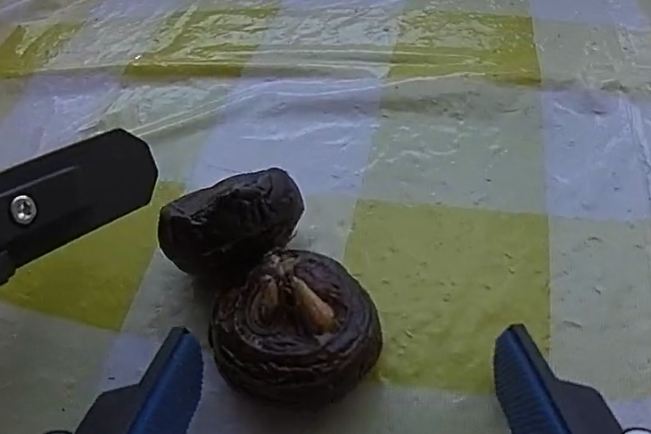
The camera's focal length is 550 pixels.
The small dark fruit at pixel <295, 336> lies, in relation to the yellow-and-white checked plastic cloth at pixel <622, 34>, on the left side of it in the image.
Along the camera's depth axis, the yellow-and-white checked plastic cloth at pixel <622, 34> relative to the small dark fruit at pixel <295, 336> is farther.
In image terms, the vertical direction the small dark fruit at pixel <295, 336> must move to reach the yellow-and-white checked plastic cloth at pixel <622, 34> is up.
